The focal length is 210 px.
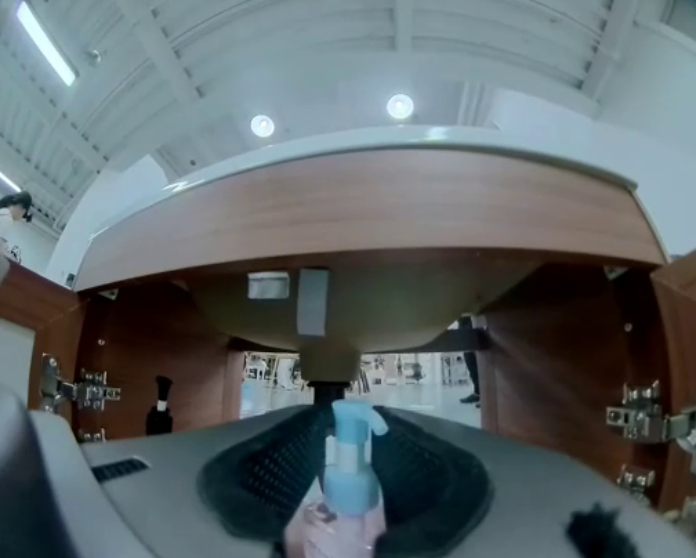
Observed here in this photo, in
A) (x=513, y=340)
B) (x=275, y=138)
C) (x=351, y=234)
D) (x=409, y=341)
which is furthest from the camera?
(x=275, y=138)

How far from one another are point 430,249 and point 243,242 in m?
0.084

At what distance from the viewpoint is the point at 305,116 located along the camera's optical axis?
4191 mm

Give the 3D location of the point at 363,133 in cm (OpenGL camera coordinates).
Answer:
(0.9, 9.1, -11.7)

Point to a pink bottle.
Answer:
(333, 554)

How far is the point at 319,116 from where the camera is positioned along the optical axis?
4193mm

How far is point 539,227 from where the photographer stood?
0.075 meters

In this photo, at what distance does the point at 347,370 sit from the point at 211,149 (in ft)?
23.005

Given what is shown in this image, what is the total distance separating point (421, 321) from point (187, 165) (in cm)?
777.6

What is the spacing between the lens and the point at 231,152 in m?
4.967

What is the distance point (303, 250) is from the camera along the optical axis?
0.282ft

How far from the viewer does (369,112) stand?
4.042 metres

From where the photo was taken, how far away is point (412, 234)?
0.082 m

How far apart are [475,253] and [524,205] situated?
4.2 centimetres

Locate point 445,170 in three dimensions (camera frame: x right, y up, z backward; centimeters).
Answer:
(4.9, 5.7, -9.6)

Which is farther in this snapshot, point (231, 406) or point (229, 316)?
point (231, 406)

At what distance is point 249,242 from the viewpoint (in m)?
0.094

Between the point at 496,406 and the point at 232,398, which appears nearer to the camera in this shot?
the point at 496,406
